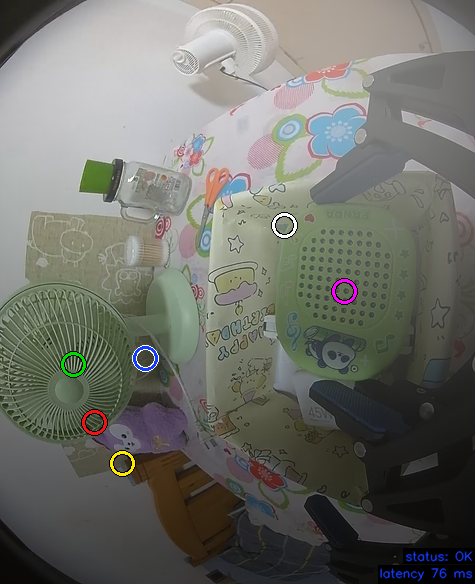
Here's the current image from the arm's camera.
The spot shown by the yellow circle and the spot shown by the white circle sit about 63.3 centimeters from each other.
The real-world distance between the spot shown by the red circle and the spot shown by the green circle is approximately 10.3 centimeters.
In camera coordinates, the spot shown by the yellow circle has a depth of 37.9 centimeters.
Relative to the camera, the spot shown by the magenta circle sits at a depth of 10.4 centimeters.
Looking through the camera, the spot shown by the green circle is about 17.2 centimeters away.
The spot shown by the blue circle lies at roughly 45.0 centimeters from the camera.
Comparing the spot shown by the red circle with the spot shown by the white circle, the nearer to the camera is the spot shown by the white circle.
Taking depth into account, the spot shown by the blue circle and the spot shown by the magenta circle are 46.8 centimeters apart.
